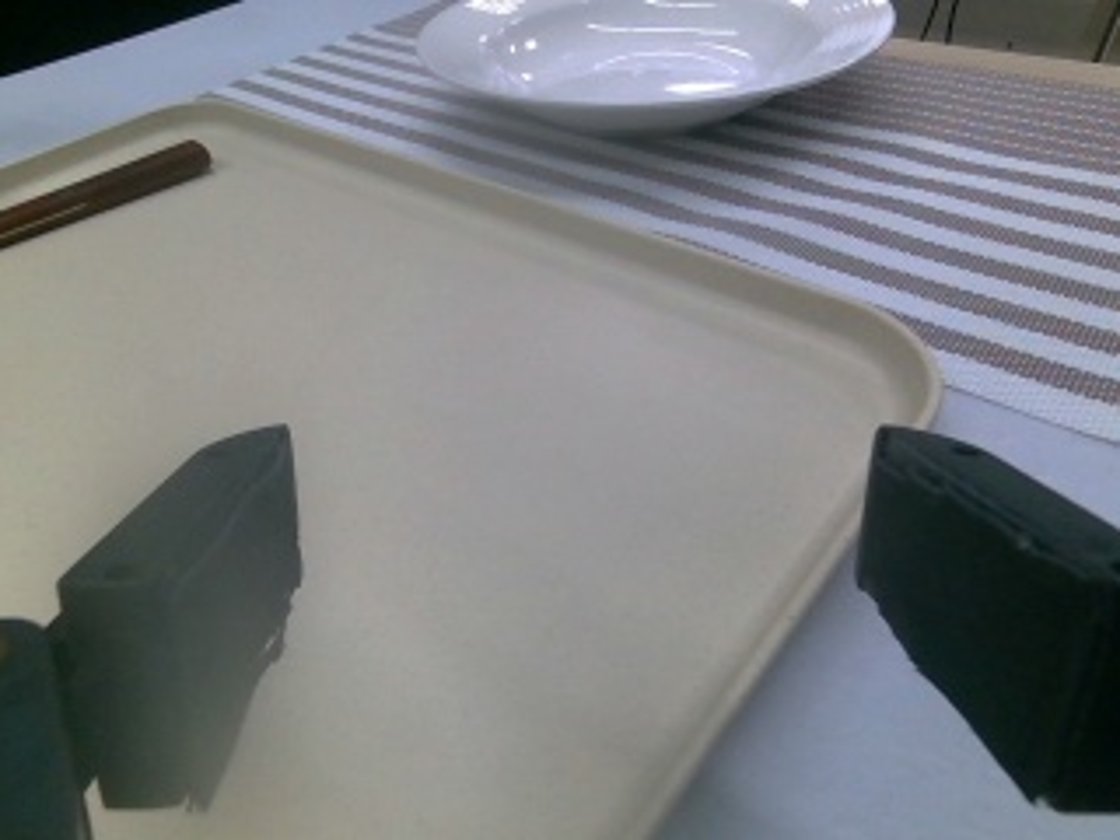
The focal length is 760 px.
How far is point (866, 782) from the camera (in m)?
0.129
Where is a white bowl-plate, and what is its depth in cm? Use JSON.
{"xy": [610, 64], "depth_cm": 38.1}
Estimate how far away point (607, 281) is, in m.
0.244
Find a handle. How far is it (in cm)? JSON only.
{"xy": [169, 166], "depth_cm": 32.9}
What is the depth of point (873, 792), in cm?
12.8
